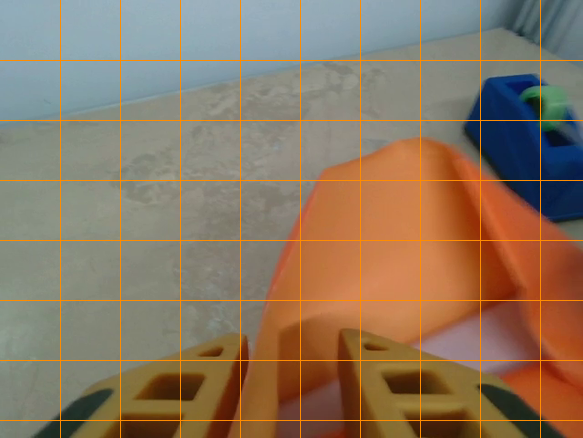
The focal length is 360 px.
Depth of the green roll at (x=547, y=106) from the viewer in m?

0.330

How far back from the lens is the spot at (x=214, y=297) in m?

0.282

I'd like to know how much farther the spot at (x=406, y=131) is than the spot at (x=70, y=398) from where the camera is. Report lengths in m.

0.191

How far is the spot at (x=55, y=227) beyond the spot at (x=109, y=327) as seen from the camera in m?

0.061

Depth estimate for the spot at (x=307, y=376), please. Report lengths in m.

0.102

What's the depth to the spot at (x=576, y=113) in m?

0.454

